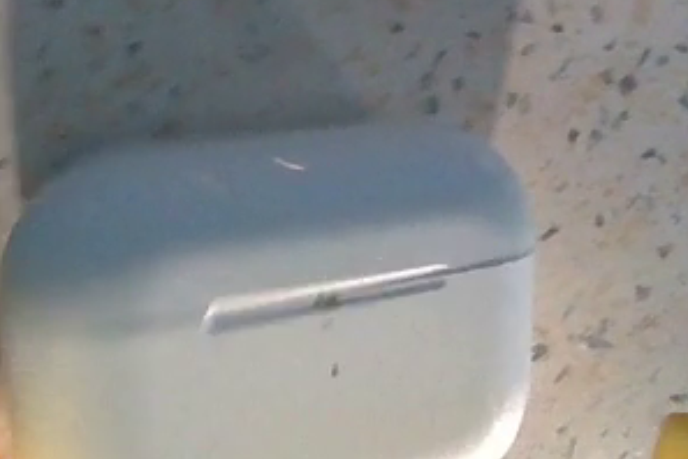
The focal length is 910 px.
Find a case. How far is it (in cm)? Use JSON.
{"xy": [265, 337], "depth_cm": 8.5}
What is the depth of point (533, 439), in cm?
13.3
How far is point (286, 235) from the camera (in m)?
0.086
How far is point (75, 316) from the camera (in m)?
0.080
